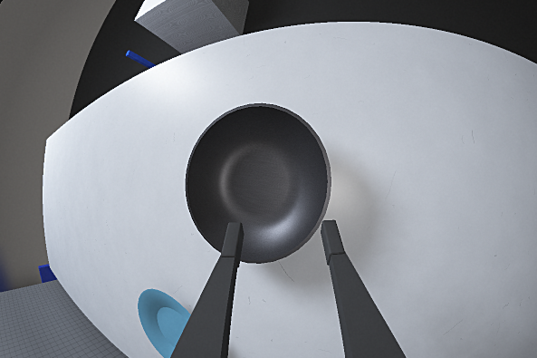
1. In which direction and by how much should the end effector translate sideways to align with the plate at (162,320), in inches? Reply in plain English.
For the plate at (162,320): 7.4 inches left.
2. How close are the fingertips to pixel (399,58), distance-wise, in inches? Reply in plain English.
Estimated at 8.0 inches.
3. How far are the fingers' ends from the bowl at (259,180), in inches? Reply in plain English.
Estimated at 3.5 inches.
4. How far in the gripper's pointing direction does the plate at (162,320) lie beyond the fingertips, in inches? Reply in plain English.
0.4 inches more.
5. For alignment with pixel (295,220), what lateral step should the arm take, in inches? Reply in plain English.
Close to 0.5 inches right.
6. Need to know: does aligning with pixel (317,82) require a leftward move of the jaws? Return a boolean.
false
